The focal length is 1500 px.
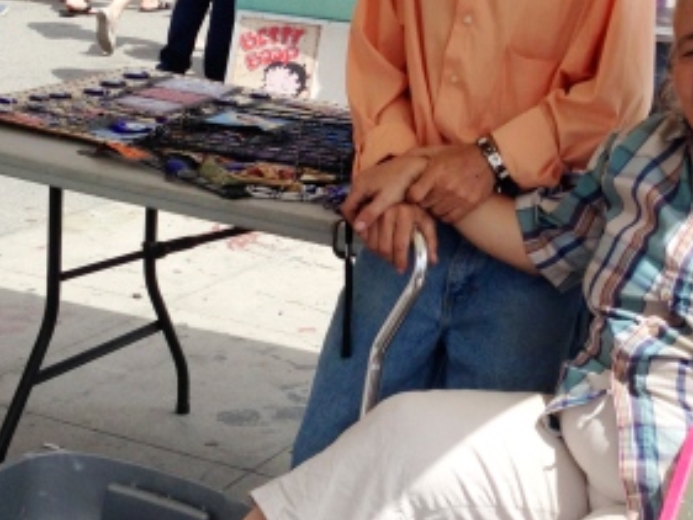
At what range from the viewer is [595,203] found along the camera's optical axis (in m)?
2.38

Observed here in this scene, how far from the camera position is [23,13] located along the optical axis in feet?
32.8

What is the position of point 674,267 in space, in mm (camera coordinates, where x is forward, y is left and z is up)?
(2147, -475, -12)

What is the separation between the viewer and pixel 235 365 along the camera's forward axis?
14.7 feet

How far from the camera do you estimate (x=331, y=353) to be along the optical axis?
8.77 ft

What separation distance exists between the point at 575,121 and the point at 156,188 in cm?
78

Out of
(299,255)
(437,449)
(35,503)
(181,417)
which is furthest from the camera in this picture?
(299,255)

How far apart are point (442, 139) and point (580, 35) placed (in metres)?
0.30

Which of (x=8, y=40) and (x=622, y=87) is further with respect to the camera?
(x=8, y=40)

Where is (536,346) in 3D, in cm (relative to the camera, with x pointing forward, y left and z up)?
(255, -32, -15)

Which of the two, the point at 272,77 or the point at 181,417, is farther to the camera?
the point at 272,77

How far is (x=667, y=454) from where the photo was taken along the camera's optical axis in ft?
6.93

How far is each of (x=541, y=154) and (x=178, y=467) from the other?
67.2 inches

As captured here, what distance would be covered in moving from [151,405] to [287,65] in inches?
110

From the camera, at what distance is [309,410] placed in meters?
2.72

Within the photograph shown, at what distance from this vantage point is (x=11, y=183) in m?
6.32

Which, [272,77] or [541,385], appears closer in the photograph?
[541,385]

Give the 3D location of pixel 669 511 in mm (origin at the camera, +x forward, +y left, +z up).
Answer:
(2001, -432, -337)

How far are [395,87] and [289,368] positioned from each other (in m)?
1.99

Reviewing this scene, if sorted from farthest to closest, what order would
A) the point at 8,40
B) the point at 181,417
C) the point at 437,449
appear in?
the point at 8,40 → the point at 181,417 → the point at 437,449

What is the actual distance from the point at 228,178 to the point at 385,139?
0.32 metres

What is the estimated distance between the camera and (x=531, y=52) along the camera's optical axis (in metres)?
2.47

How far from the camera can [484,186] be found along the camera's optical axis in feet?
7.99
